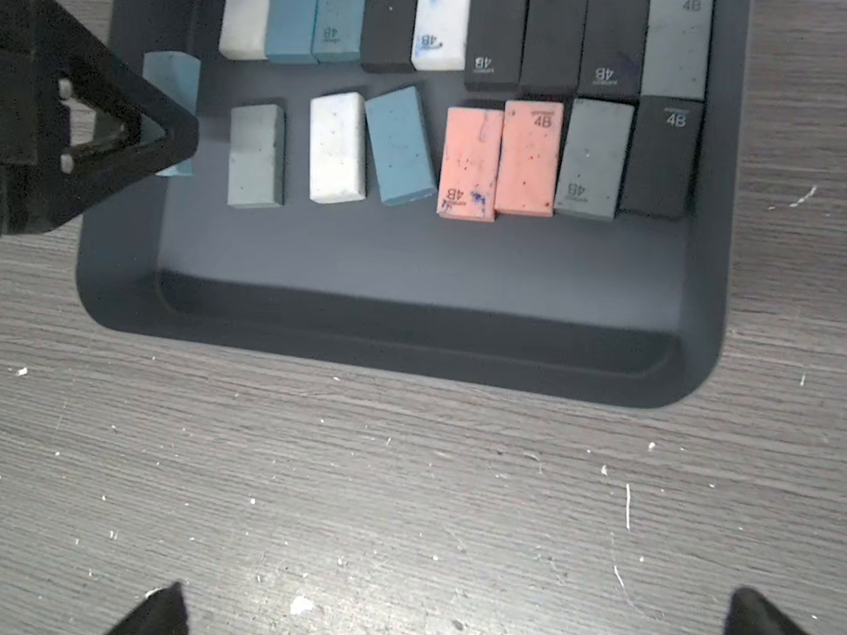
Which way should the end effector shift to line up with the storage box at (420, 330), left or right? Left
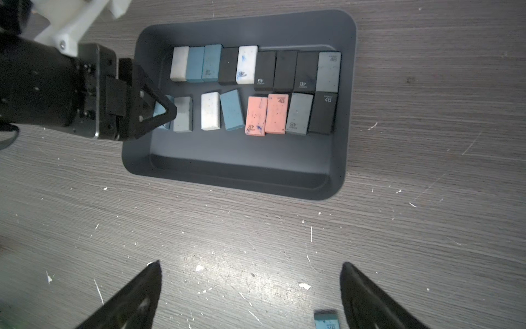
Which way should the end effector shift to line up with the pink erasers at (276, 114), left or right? Right
